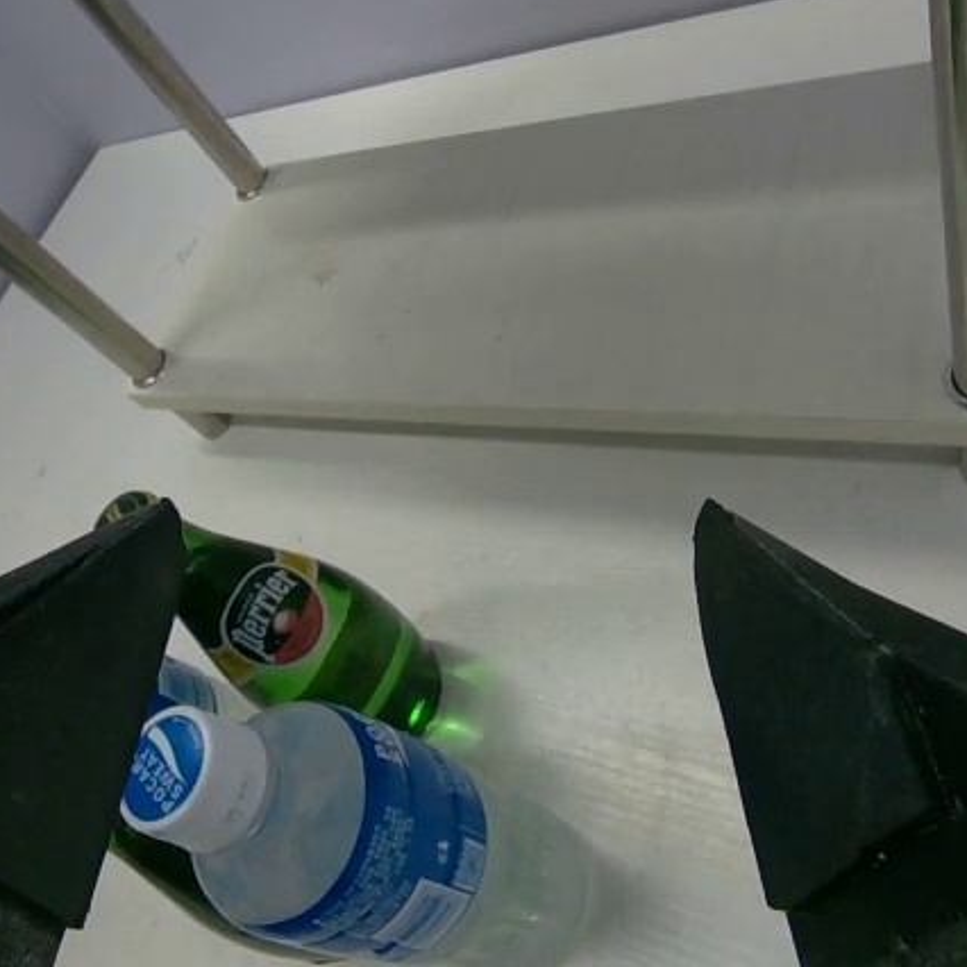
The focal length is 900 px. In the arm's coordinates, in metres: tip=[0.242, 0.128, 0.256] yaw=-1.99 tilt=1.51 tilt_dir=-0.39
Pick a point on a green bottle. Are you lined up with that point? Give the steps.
Green bottle: pixel (282, 620)
Going straight down, the gripper lands at: (768, 823)
Offset right in the picture ≈ -0.143 m
Offset up in the picture ≈ 0.062 m
Picture right, in the arm's axes = (cos(yaw), sin(yaw)) = (cos(-1.99), sin(-1.99)) = (-0.407, -0.913)
Picture up, in the arm's axes = (-sin(yaw), cos(yaw)) = (0.913, -0.407)
Move = offset right · picture right + offset up · picture up = -0.143 · (-0.407, -0.913) + 0.062 · (0.913, -0.407) = (0.115, 0.105) m
Target = tip + move = (0.242, 0.128) + (0.115, 0.105) = (0.357, 0.233) m
Length of the move = √(0.115² + 0.105²) = 0.156 m
Lined up (within 0.02 m)? 0.156 ≥ 0.02, so no
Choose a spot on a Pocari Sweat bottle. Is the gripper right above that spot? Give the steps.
Pocari Sweat bottle: pixel (339, 836)
Going straight down, the gripper lands at: (768, 823)
Offset right in the picture ≈ -0.077 m
Offset up in the picture ≈ -0.027 m
Picture right, in the arm's axes = (cos(yaw), sin(yaw)) = (cos(-1.99), sin(-1.99)) = (-0.407, -0.913)
Picture up, in the arm's axes = (-sin(yaw), cos(yaw)) = (0.913, -0.407)
Move = offset right · picture right + offset up · picture up = -0.077 · (-0.407, -0.913) + (-0.027) · (0.913, -0.407) = (0.007, 0.081) m
Target = tip + move = (0.242, 0.128) + (0.007, 0.081) = (0.249, 0.209) m
Length of the move = √(0.007² + 0.081²) = 0.081 m
Lined up (within 0.02 m)? 0.081 ≥ 0.02, so no
